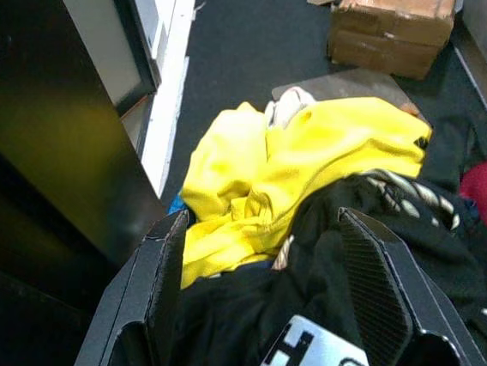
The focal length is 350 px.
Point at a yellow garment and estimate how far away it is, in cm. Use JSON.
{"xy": [303, 170], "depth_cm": 25.4}
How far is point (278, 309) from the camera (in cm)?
18.3
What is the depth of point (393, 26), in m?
0.881
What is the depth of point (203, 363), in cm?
18.8
